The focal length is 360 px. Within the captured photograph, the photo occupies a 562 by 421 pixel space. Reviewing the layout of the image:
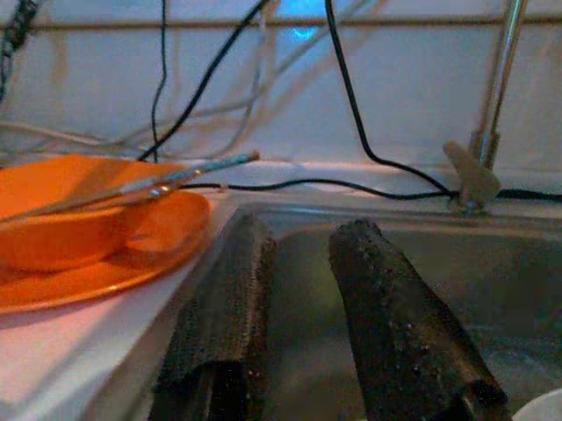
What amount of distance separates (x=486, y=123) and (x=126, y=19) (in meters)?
0.424

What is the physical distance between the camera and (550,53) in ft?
1.276

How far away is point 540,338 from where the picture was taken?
1.275 ft

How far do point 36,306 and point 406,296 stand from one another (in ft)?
0.791

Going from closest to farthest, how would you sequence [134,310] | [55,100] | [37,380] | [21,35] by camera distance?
[37,380]
[134,310]
[21,35]
[55,100]

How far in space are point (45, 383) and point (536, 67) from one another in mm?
520

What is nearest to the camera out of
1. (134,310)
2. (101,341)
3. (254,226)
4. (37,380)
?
(254,226)

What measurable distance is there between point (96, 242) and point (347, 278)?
9.12 inches

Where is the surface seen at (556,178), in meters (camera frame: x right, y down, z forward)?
(0.339, -0.034, 0.433)

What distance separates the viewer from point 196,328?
0.063m

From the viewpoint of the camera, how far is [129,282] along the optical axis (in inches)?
10.05

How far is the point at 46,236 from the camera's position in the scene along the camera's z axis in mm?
228

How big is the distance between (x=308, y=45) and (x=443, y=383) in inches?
15.84

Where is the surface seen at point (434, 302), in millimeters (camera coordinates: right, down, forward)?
(29, 18, 67)

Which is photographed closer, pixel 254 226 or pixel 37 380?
pixel 254 226

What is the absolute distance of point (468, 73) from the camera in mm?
395

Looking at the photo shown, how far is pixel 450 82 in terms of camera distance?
401 mm

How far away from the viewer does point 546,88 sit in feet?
1.319

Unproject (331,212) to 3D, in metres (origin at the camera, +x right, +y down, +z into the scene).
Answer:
(0.058, 0.007, 0.401)

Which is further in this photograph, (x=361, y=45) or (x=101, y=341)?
(x=361, y=45)

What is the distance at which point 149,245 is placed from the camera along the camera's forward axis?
1.039ft

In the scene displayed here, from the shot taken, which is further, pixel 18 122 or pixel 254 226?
pixel 18 122

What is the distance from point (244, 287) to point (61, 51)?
511 millimetres
